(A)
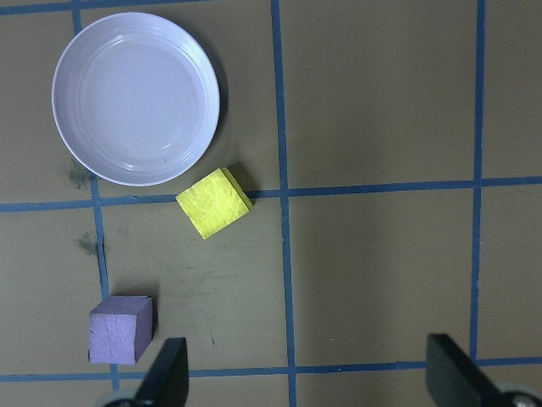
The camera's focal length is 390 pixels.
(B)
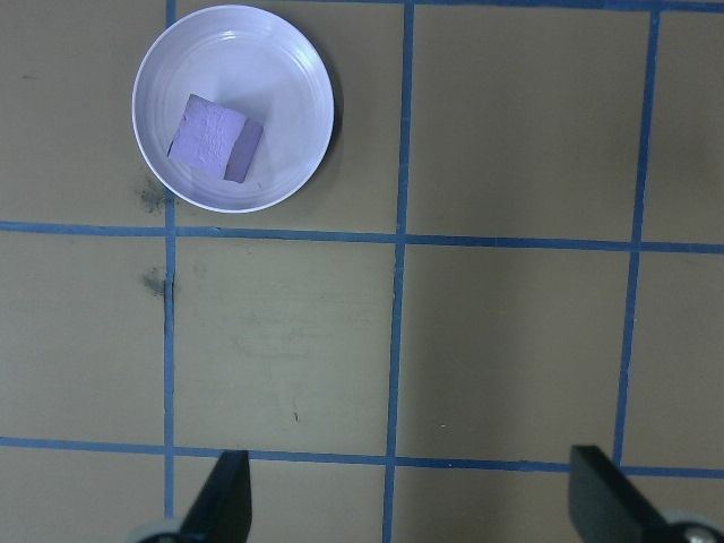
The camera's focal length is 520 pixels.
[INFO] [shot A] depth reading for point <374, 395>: 52.6 centimeters.
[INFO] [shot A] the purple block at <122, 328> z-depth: 45.9 centimeters.
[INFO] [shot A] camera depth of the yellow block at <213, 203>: 43.9 centimeters.
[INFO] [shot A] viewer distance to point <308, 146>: 48.6 centimeters.
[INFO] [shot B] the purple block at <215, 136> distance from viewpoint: 47.5 centimeters.
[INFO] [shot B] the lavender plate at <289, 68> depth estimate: 52.5 centimeters.
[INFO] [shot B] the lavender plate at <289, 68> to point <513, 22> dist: 22.8 centimeters.
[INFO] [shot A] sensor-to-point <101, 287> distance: 51.5 centimeters.
